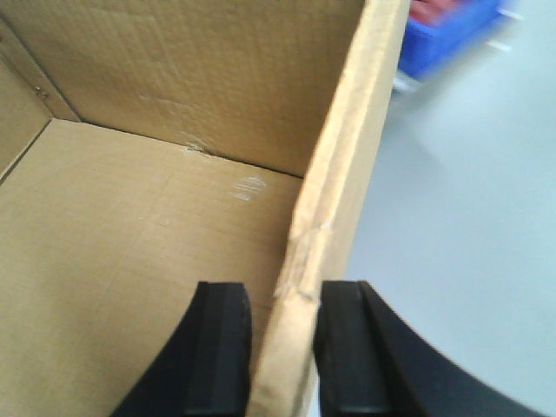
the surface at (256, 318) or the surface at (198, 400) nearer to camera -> the surface at (198, 400)
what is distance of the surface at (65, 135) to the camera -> ~37.7 centimeters
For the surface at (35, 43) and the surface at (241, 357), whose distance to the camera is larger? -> the surface at (35, 43)
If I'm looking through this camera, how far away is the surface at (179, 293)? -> ~29.2 centimeters
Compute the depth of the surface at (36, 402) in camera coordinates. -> ~27.4 centimeters
